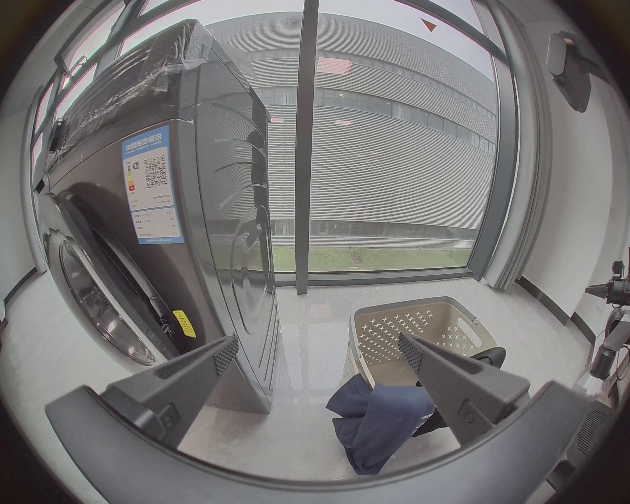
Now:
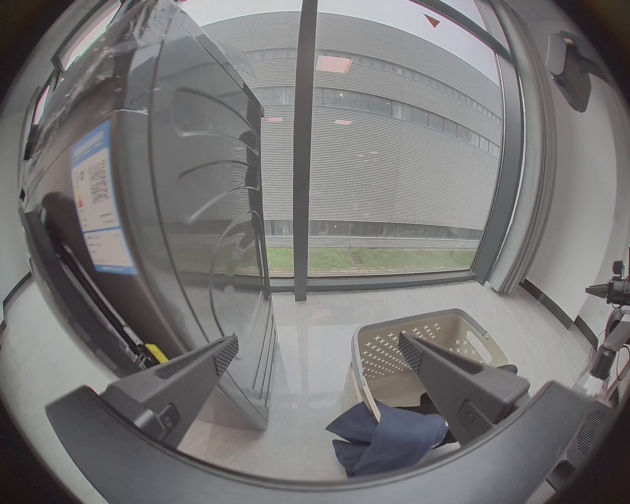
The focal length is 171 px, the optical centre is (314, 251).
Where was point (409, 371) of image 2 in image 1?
[404, 359]
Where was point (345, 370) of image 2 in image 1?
[344, 357]
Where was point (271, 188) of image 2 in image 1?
[272, 188]
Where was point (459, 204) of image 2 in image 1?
[455, 202]
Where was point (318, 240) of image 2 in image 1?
[319, 240]
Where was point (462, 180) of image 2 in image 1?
[457, 180]
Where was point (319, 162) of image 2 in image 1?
[319, 163]
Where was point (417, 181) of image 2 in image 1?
[412, 181]
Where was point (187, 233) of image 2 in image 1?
[217, 218]
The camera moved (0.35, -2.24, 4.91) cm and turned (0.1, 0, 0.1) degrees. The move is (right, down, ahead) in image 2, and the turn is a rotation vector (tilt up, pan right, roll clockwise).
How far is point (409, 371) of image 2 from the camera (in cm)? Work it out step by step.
Same point in image 1: (404, 359)
Lens distortion: too large to triangulate
Depth ≈ 52.7 cm
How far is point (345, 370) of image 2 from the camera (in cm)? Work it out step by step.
Same point in image 1: (344, 357)
Lens distortion: too large to triangulate
Depth ≈ 57.4 cm
